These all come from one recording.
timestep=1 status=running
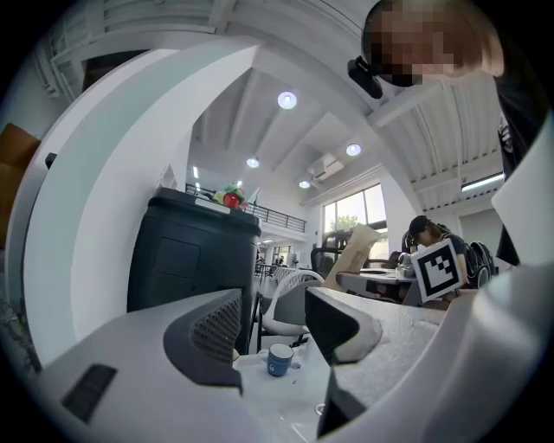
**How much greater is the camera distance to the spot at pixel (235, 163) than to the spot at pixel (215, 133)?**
106 cm

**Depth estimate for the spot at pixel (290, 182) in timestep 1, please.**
693 cm

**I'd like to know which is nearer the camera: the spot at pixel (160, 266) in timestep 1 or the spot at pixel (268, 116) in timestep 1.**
The spot at pixel (160, 266) in timestep 1

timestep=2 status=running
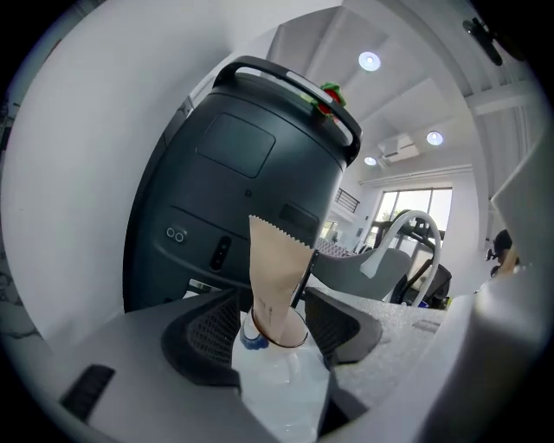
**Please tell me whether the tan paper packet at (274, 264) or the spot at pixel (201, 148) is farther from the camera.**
The spot at pixel (201, 148)

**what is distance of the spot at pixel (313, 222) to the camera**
36 cm

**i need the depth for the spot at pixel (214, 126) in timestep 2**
25 cm

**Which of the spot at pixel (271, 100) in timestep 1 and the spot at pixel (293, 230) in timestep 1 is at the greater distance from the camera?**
The spot at pixel (293, 230) in timestep 1

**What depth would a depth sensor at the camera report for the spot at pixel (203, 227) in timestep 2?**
28 cm

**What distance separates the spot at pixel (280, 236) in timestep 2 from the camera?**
8 cm

